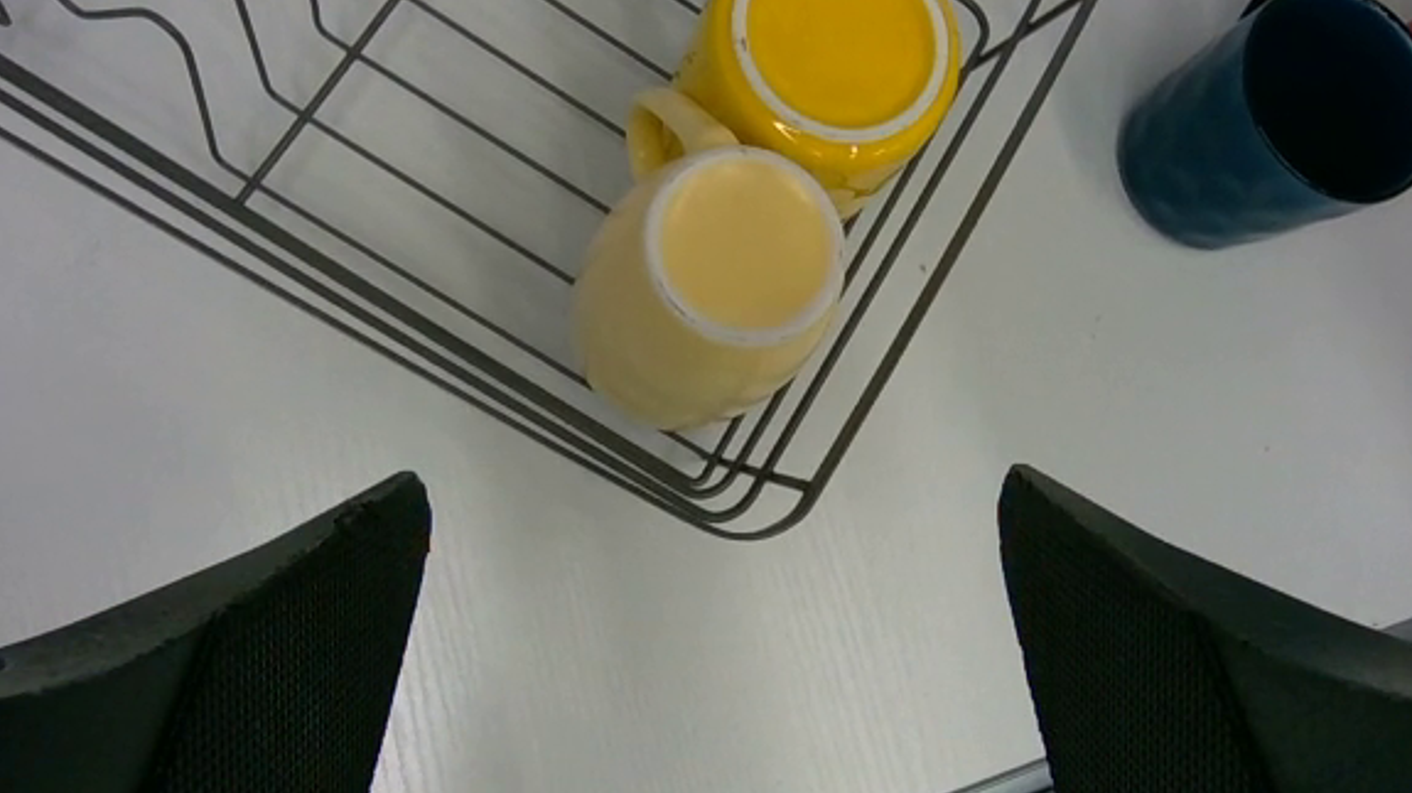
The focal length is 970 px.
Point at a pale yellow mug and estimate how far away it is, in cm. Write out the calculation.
Pixel: (706, 298)
Opposite edges: (594, 236), (832, 313)
Apparent size = sqrt((832 - 594)^2 + (313 - 236)^2) = 250 px
Actual size: about 7.0 cm
Depth = focal length * actual size / apparent size = 970 * 7.0 / 250 = 27.2 cm
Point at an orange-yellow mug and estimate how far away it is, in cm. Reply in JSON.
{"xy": [826, 45], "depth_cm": 29.4}
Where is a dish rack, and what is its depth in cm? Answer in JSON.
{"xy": [335, 23], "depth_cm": 37.0}
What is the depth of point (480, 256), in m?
0.36
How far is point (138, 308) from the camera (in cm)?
34.2
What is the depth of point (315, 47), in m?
0.37
